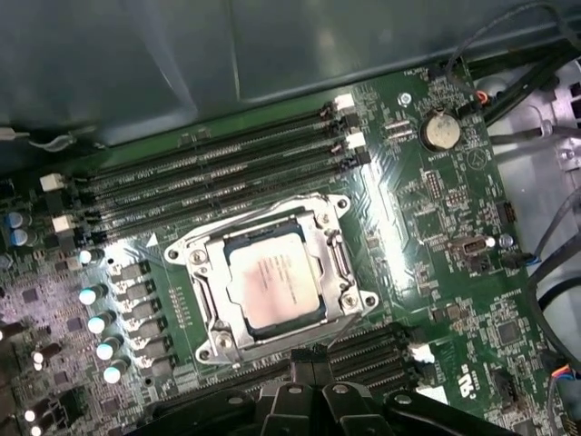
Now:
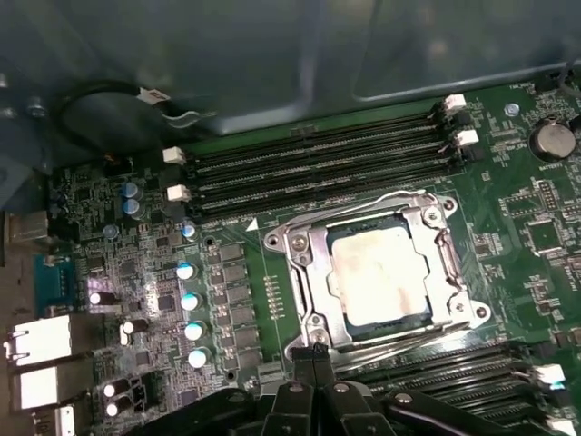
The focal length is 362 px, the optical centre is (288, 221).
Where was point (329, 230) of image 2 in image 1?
[226, 241]
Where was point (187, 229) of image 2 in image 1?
[83, 254]
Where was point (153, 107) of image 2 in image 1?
[16, 140]
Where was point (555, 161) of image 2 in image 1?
[442, 151]
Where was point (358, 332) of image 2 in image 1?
[259, 333]
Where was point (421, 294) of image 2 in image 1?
[315, 294]
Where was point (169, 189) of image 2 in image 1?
[54, 220]
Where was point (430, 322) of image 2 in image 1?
[324, 317]
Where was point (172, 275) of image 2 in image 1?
[77, 298]
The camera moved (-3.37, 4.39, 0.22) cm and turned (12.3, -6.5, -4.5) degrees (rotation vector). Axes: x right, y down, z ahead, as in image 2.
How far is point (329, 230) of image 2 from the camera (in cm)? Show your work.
In image 1: (226, 241)
Lens distortion: small
With the camera's turn undone = (226, 241) rotated by (-12.3, 6.5, 4.5) degrees = (262, 317)
Shift in y = 317 − 230 = 87 px
Pixels from centre = 317 − 221 = 96 px
Depth = (focal length × move down − pixels from centre × move ahead) ÷ shift = (362 × 4.39 − 96 × 0.22) ÷ 87 = (1589.18 − 21.12) ÷ 87 = 1568.06 ÷ 87 = 18.0 cm
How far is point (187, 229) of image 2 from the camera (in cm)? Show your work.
In image 1: (83, 254)
Lens distortion: small
With the camera's turn undone = (83, 254) rotated by (-12.3, 6.5, 4.5) degrees = (123, 316)
Shift in y = 316 − 229 = 87 px
Pixels from centre = 316 − 221 = 95 px
Depth = (focal length × move down − pixels from centre × move ahead) ÷ shift = (362 × 4.39 − 95 × 0.22) ÷ 87 = (1589.18 − 20.9) ÷ 87 = 1568.28 ÷ 87 = 18.0 cm
